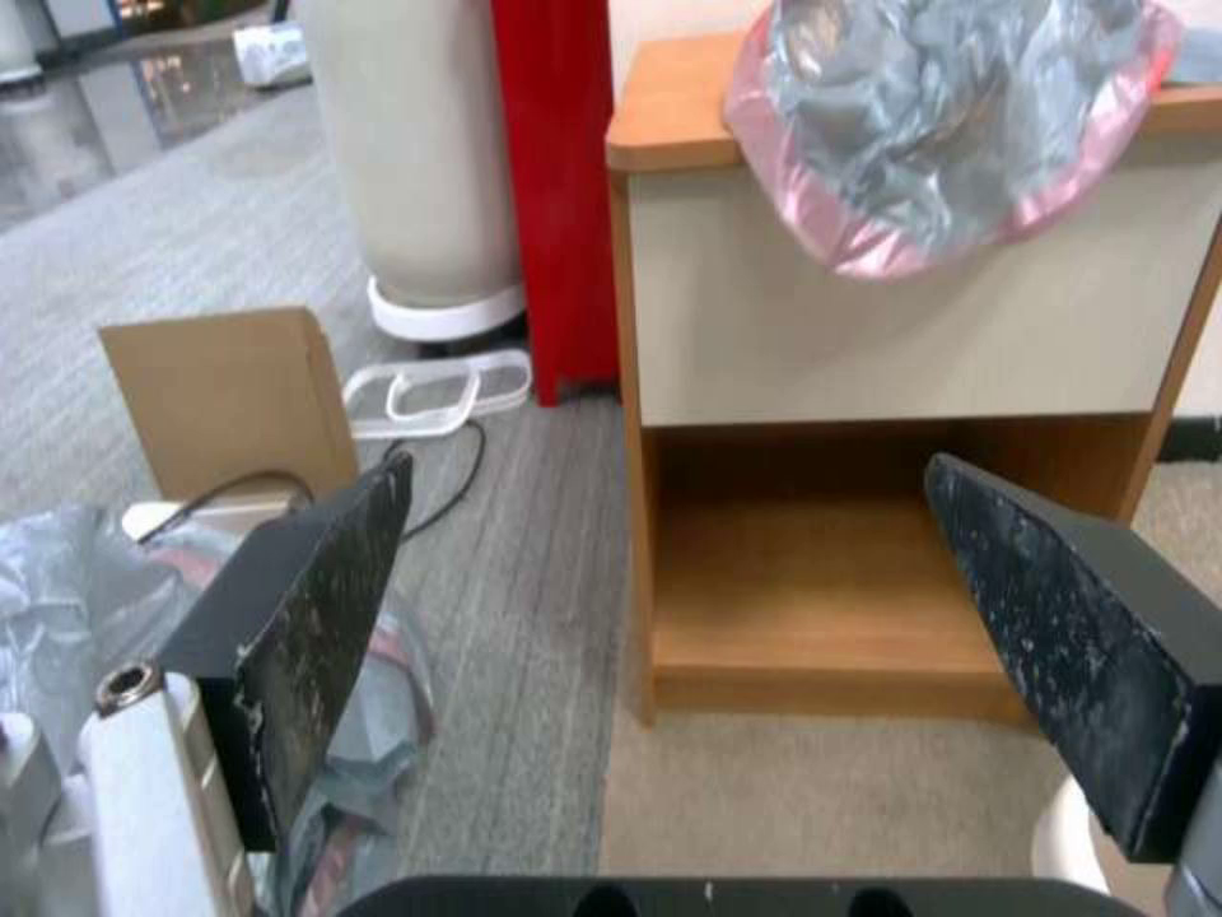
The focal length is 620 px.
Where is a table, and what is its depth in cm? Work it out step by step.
Location: (891, 331)
Edge pixels: (626, 377), (1182, 384)
Apparent size = √((1182 - 626)² + (384 - 377)²) = 556 px
Physical size ≈ 38.3 cm
Depth = focal length × physical size / apparent size = 620 × 38.3 / 556 = 42.7 cm
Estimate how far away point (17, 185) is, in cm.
251.3
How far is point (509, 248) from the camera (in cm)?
111.4
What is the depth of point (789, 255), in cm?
40.8
